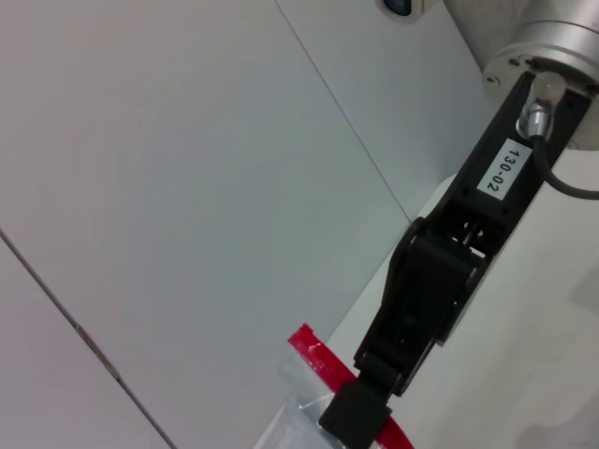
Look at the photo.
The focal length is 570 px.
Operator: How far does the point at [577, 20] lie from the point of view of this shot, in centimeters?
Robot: 19.2 centimeters
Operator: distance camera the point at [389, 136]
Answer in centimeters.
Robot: 66.2 centimeters
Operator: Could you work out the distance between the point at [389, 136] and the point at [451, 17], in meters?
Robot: 0.283 meters
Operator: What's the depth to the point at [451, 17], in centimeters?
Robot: 82.8 centimeters
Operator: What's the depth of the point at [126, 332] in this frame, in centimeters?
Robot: 39.3 centimeters
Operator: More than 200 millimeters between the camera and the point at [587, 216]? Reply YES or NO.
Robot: YES
